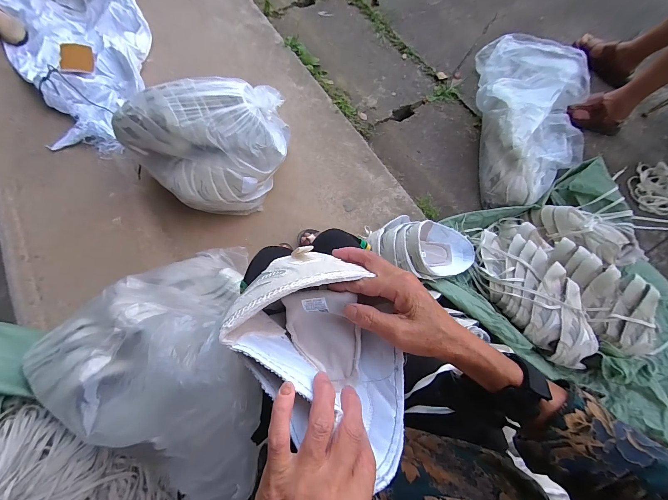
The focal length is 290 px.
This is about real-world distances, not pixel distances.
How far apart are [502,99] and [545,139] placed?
0.554 feet

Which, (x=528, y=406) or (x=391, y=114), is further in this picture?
(x=391, y=114)

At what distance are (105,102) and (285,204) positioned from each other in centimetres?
75.8

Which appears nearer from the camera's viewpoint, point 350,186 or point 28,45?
point 350,186

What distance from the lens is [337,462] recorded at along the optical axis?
7.89 inches

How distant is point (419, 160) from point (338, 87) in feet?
1.401

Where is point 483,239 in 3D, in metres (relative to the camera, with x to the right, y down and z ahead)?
(0.382, -0.027, 0.743)

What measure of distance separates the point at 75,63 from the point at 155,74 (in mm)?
352

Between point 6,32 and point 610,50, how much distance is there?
2.240 m

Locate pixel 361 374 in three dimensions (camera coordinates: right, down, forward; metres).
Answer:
(0.027, 0.124, 0.289)

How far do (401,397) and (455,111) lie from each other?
1.052 meters

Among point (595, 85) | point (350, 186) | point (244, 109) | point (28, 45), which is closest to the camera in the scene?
point (244, 109)

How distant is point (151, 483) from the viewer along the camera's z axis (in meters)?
0.594

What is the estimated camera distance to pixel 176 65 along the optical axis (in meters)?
1.136

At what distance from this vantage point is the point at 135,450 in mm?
622

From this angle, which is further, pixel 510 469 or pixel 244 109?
pixel 244 109

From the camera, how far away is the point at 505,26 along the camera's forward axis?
45.01 inches

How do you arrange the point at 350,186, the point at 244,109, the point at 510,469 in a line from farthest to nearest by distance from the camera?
the point at 350,186
the point at 244,109
the point at 510,469

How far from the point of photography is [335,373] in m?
0.290

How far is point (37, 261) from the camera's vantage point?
840 mm

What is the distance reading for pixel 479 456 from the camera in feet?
1.056

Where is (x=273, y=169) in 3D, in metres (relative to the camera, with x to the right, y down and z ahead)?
(-0.168, -0.223, 0.801)

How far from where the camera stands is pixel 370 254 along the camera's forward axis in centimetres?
30.2
